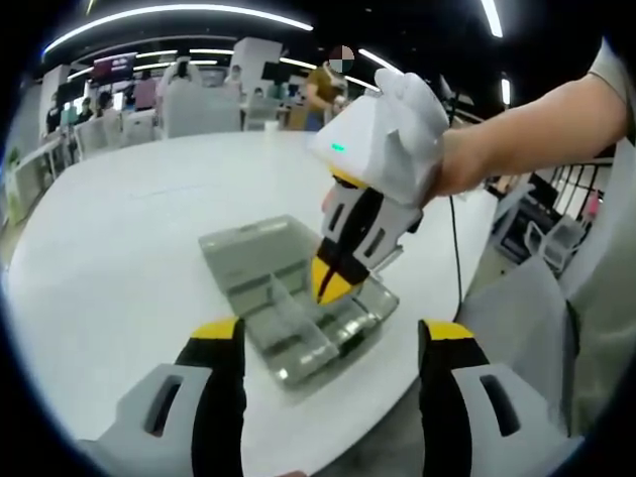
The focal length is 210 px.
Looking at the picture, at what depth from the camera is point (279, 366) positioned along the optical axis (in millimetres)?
194

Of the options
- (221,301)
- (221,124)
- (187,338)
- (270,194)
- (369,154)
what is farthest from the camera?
(221,124)

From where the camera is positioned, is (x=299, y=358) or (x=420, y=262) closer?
(x=299, y=358)

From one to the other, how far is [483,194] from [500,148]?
55.47 inches

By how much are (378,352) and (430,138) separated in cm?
23.4

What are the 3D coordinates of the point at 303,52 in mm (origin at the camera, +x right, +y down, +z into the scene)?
(-406, -4234, 3535)

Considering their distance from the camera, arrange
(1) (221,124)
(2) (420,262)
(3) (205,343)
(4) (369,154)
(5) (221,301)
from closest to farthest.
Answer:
(3) (205,343), (4) (369,154), (5) (221,301), (2) (420,262), (1) (221,124)

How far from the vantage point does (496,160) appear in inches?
5.31

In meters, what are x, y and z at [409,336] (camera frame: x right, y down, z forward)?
(0.121, 0.133, 0.248)

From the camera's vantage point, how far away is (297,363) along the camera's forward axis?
0.658 ft

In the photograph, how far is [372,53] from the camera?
330.5 cm

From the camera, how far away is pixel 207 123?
1.013 m

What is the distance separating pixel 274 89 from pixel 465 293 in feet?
13.448

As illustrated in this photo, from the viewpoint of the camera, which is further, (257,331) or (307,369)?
(257,331)

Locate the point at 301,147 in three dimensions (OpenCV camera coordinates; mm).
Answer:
(-77, -400, 888)

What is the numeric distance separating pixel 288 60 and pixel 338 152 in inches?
208.15

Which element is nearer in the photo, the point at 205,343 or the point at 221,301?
the point at 205,343

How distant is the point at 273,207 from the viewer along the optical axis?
0.442m

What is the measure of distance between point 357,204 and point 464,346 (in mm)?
136

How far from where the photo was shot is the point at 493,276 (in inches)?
65.81

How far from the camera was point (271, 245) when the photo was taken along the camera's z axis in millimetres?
328

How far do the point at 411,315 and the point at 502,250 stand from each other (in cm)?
301.2

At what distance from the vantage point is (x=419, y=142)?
0.086m
